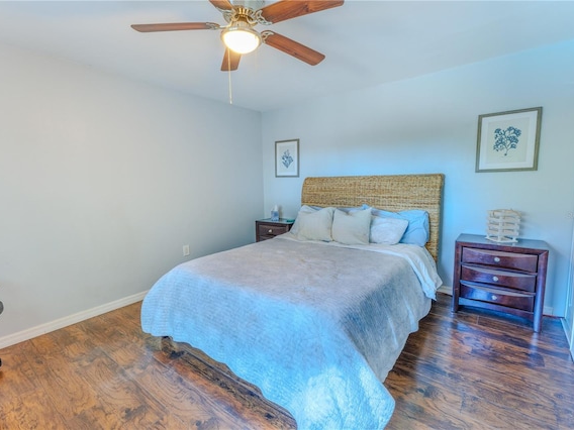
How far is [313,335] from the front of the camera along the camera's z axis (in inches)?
55.4

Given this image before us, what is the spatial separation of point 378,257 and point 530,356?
1.20 metres

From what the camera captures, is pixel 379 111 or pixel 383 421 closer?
pixel 383 421

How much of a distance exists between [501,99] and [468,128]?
339mm

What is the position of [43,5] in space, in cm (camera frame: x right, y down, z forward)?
(-151, -130, 169)

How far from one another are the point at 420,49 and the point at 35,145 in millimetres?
3335

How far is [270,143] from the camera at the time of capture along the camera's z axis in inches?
172

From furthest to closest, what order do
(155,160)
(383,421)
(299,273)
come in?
(155,160) → (299,273) → (383,421)

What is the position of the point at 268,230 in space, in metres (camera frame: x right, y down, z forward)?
(-0.27, 0.22, 3.93)

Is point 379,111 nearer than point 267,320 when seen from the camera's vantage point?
No

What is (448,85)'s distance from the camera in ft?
9.50

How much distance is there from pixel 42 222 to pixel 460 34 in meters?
3.72

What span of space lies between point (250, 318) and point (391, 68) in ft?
8.69

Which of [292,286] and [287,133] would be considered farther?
[287,133]

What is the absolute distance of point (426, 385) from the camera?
1771mm

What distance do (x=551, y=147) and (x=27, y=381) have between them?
174 inches

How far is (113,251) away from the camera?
9.26 ft

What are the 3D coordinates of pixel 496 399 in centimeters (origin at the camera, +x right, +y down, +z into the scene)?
(121, 106, 166)

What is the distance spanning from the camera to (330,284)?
5.85 feet

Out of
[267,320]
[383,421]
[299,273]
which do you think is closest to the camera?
[383,421]

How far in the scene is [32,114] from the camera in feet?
7.40

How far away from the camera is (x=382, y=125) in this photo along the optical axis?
3.32 meters

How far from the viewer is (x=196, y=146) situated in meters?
3.50
